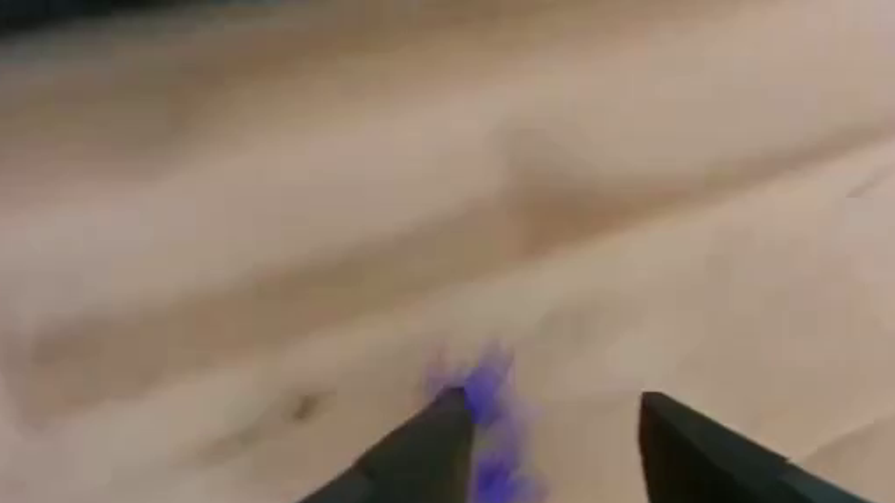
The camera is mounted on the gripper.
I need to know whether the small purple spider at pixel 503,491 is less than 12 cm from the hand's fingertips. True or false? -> True.
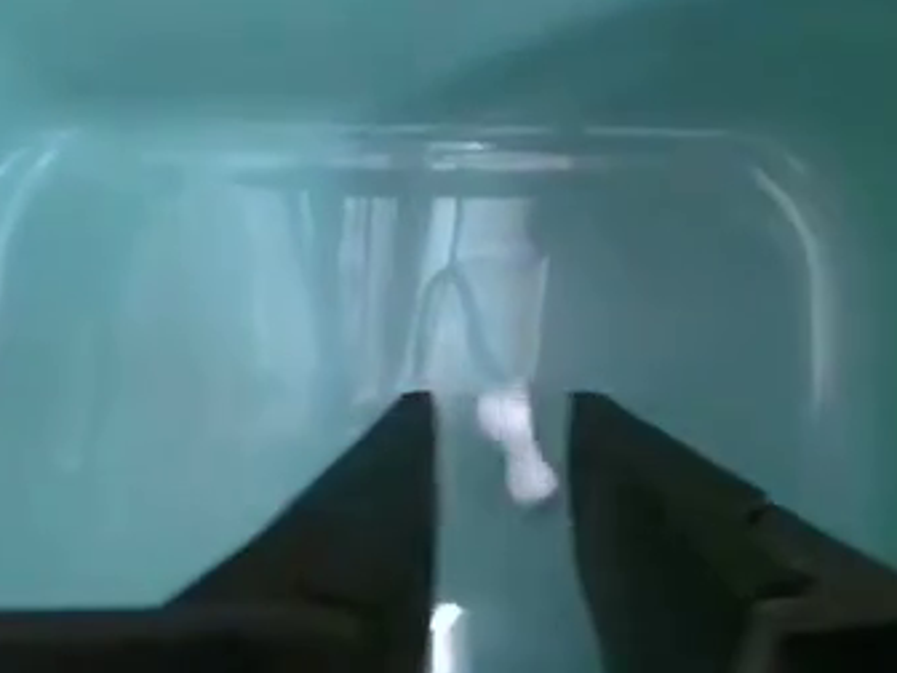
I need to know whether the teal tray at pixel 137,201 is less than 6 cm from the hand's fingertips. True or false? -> False.
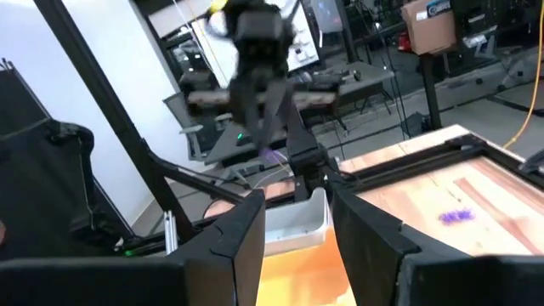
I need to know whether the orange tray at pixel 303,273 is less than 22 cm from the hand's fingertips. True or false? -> False.
